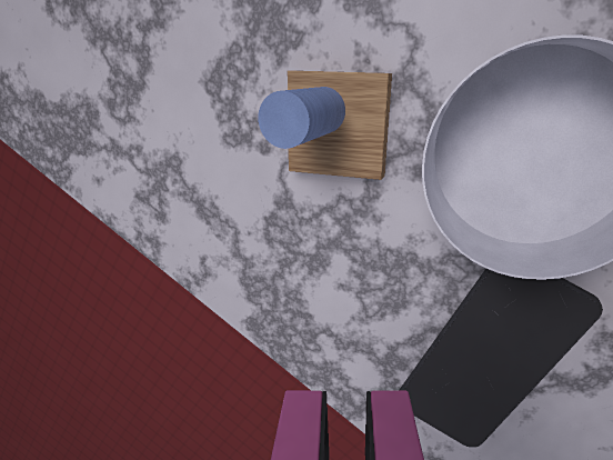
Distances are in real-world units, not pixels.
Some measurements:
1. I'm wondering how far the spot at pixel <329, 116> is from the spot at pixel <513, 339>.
20 cm
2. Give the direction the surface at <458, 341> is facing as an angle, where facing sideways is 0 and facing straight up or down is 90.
90°
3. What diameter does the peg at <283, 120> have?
3 cm
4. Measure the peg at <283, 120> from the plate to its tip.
7 cm
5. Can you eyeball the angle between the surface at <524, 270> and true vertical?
0°
